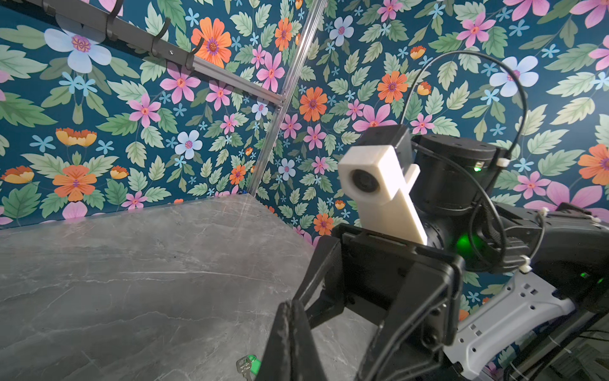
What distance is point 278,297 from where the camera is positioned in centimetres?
53.4

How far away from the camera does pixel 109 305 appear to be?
14.57 inches

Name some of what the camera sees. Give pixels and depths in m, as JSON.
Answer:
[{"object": "green key", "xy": [248, 364], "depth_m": 0.380}]

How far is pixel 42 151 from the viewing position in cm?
41.5

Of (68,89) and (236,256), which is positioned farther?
(236,256)

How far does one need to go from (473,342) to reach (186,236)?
2.148 feet

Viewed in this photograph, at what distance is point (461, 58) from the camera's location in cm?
58.5

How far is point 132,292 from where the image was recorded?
1.320ft

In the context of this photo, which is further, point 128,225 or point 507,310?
point 128,225

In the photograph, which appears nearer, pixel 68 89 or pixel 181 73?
pixel 68 89

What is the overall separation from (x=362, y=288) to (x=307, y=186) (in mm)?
697

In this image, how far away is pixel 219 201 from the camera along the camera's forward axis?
0.796 metres

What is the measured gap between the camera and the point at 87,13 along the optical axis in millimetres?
349

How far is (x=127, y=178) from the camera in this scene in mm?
562

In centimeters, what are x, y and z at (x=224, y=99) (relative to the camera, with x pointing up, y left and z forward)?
(27.6, 21.6, 67.5)

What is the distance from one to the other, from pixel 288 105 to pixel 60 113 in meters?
0.667

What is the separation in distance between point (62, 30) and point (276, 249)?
644mm

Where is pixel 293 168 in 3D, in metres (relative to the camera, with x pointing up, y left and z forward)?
(0.096, -0.003, 0.902)
